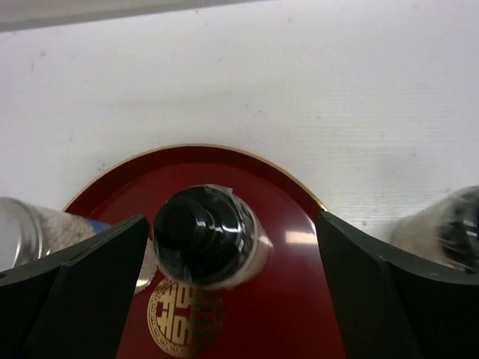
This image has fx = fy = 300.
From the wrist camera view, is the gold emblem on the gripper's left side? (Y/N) Y.
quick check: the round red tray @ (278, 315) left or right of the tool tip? The answer is right.
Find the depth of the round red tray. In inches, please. Maybe 9.7 inches.
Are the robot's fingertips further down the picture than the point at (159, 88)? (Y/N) Y.
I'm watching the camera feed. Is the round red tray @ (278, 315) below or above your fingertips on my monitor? In the image, the round red tray @ (278, 315) is below the fingertips.
